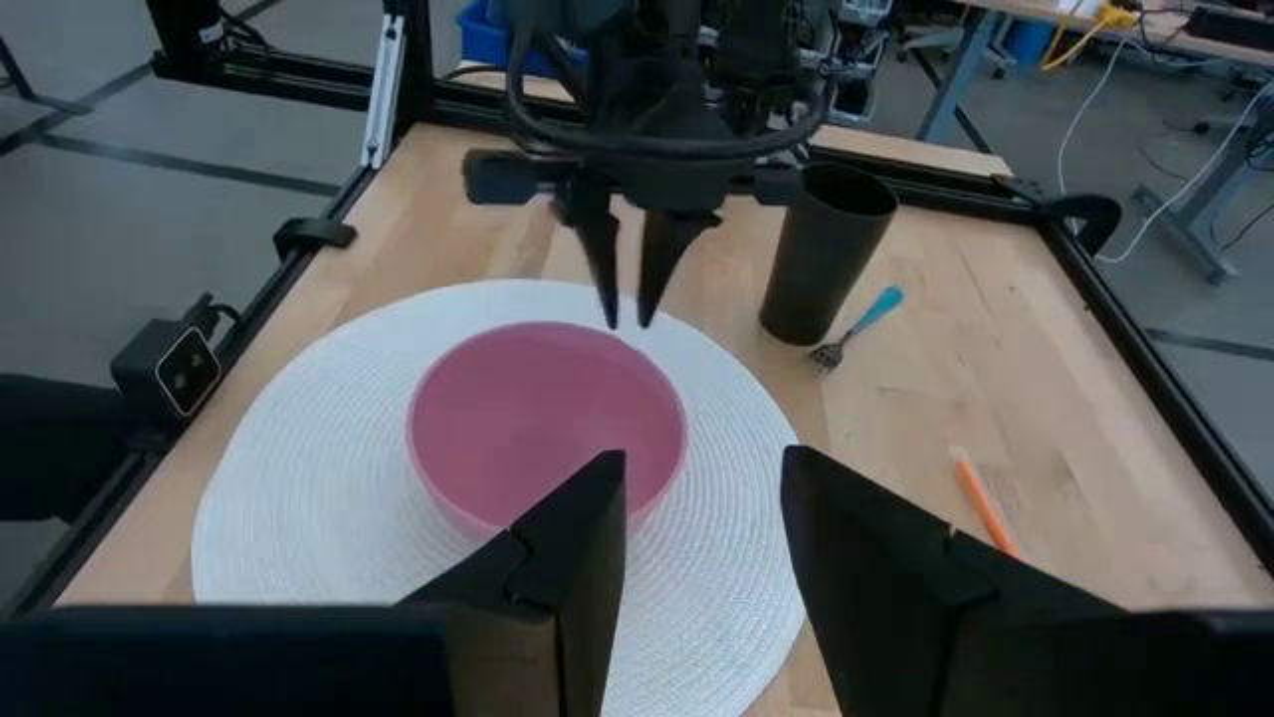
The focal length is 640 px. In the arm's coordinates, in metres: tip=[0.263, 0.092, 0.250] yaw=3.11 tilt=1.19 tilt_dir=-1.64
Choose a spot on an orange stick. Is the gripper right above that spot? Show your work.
Orange stick: pixel (970, 478)
Where the gripper would land: below the image
Gap right in the image ~ 0.250 m
Gap up in the image ~ 0.209 m
Image right, in the arm's axes = (cos(yaw), sin(yaw)) = (cos(3.11), sin(3.11)) = (-1.000, 0.032)
Image up, in the arm's axes = (-sin(yaw), cos(yaw)) = (-0.032, -1.000)
Move = gap right * image right + gap up * image up = 0.250 * (-1.000, 0.032) + 0.209 * (-0.032, -1.000) = (-0.257, -0.201) m
New position = tip + move = (0.263, 0.092) + (-0.257, -0.201) = (0.006, -0.109) m
Distance to move = sqrt((-0.257)**2 + (-0.201)**2) = 0.326 m
Lined up (within 0.02 m)? 0.326 >= 0.02, so no
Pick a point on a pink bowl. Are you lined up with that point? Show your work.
Pink bowl: pixel (542, 395)
Where the gripper would land: below the image
Gap right in the image ~ -0.051 m
Gap up in the image ~ 0.215 m
Image right, in the arm's axes = (cos(yaw), sin(yaw)) = (cos(3.11), sin(3.11)) = (-1.000, 0.032)
Image up, in the arm's axes = (-sin(yaw), cos(yaw)) = (-0.032, -1.000)
Move = gap right * image right + gap up * image up = -0.051 * (-1.000, 0.032) + 0.215 * (-0.032, -1.000) = (0.044, -0.217) m
New position = tip + move = (0.263, 0.092) + (0.044, -0.217) = (0.307, -0.125) m
Distance to move = sqrt(0.044**2 + (-0.217)**2) = 0.221 m
Lined up (within 0.02 m)? 0.221 >= 0.02, so no
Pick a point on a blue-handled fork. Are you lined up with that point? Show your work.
Blue-handled fork: pixel (829, 351)
Where the gripper would land: below the image
Gap right in the image ~ 0.170 m
Gap up in the image ~ 0.327 m
Image right, in the arm's axes = (cos(yaw), sin(yaw)) = (cos(3.11), sin(3.11)) = (-1.000, 0.032)
Image up, in the arm's axes = (-sin(yaw), cos(yaw)) = (-0.032, -1.000)
Move = gap right * image right + gap up * image up = 0.170 * (-1.000, 0.032) + 0.327 * (-0.032, -1.000) = (-0.180, -0.322) m
New position = tip + move = (0.263, 0.092) + (-0.180, -0.322) = (0.083, -0.230) m
Distance to move = sqrt((-0.180)**2 + (-0.322)**2) = 0.369 m
Lined up (within 0.02 m)? 0.369 >= 0.02, so no
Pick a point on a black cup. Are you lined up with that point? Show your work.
Black cup: pixel (833, 190)
Where the gripper would land: below the image
Gap right in the image ~ 0.151 m
Gap up in the image ~ 0.382 m
Image right, in the arm's axes = (cos(yaw), sin(yaw)) = (cos(3.11), sin(3.11)) = (-1.000, 0.032)
Image up, in the arm's axes = (-sin(yaw), cos(yaw)) = (-0.032, -1.000)
Move = gap right * image right + gap up * image up = 0.151 * (-1.000, 0.032) + 0.382 * (-0.032, -1.000) = (-0.163, -0.377) m
New position = tip + move = (0.263, 0.092) + (-0.163, -0.377) = (0.100, -0.285) m
Distance to move = sqrt((-0.163)**2 + (-0.377)**2) = 0.411 m
Lined up (within 0.02 m)? 0.411 >= 0.02, so no
